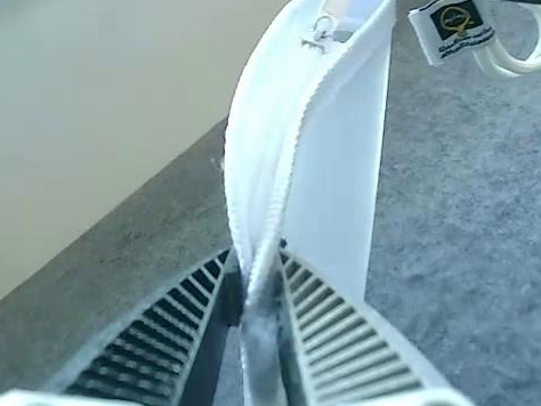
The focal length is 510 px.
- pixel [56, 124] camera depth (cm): 48
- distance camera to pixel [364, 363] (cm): 9
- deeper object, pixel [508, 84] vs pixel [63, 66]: pixel [63, 66]
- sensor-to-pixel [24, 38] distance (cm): 43
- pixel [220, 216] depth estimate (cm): 45
